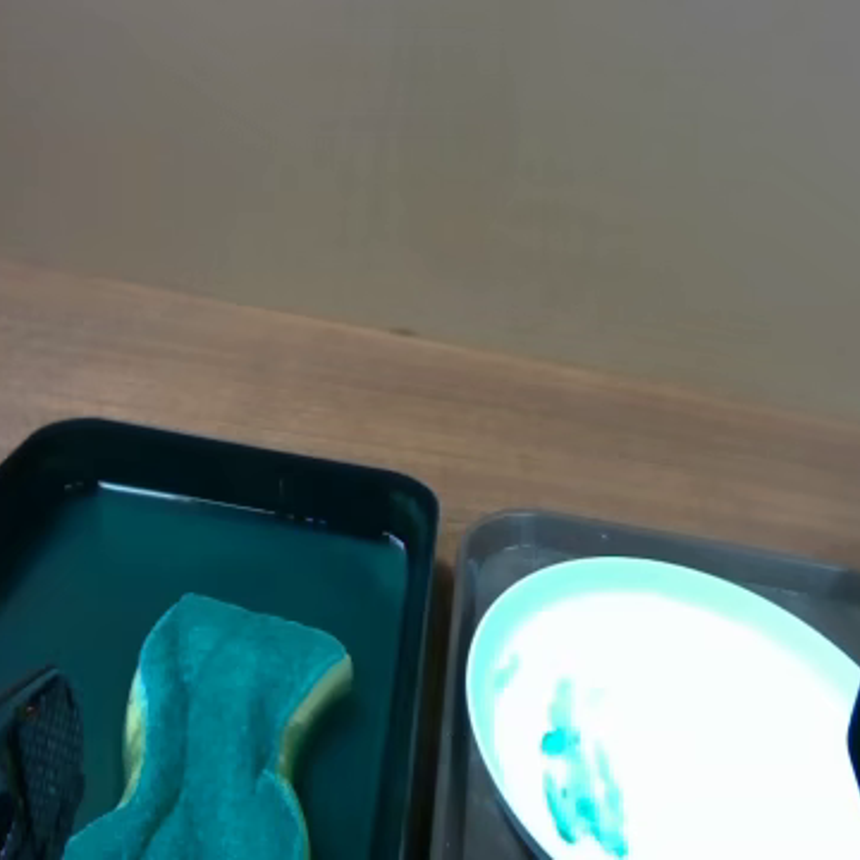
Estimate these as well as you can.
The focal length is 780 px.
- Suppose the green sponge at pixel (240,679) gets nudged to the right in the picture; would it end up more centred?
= yes
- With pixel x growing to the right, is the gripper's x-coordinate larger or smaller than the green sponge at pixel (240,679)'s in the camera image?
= larger
